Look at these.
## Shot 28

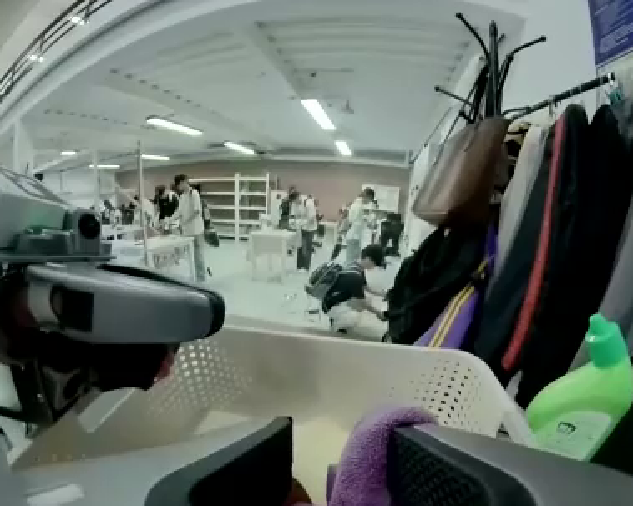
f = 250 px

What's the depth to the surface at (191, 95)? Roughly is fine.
~3.4 m.

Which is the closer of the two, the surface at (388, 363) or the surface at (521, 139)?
The surface at (388, 363).

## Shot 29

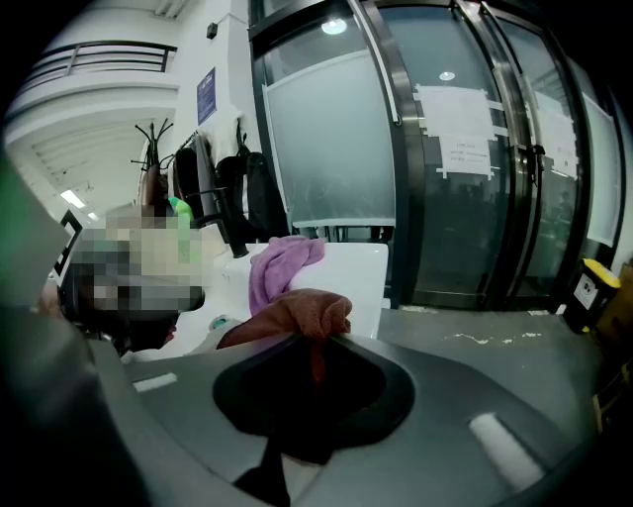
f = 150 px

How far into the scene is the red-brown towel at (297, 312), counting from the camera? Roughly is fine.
~0.1 m.

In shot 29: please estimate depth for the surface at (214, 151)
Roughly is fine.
~0.6 m.

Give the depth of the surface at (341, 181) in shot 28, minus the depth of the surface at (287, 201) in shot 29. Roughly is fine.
3.5 m.

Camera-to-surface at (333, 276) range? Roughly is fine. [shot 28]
~2.7 m.

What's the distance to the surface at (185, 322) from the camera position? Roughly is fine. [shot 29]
~0.3 m.

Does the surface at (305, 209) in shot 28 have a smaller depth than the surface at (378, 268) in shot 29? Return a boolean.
False

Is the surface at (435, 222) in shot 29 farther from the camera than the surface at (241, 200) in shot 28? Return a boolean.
False

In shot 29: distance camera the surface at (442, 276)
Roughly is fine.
~0.9 m.

